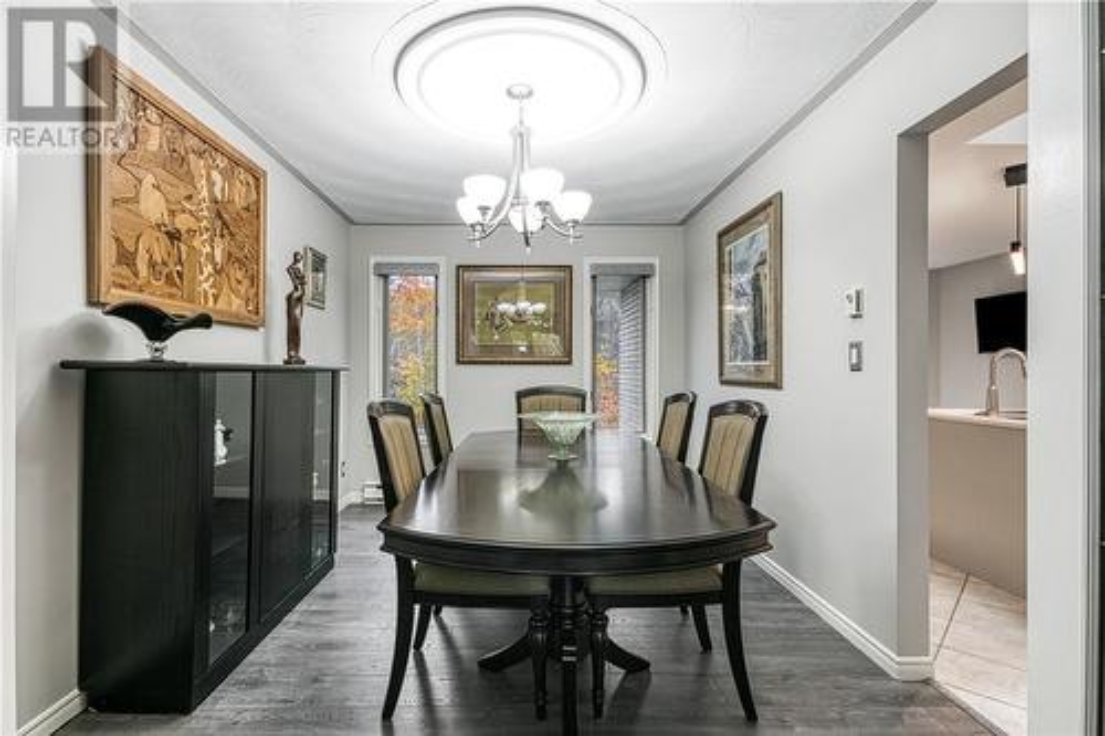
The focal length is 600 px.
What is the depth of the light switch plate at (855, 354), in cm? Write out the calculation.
Endpoints: (855, 340), (855, 372)
True size ≈ 13.4 cm
Size in pixels = 372 - 340 = 32 px
Depth = focal length * true size / size in pixels = 600 * 13.4 / 32 = 251.2 cm
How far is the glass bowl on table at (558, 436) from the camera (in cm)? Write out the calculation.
Endpoints: (519, 417), (596, 417)
True size ≈ 31.9 cm
Size in pixels = 596 - 519 = 77 px
Depth = focal length * true size / size in pixels = 600 * 31.9 / 77 = 248.6 cm
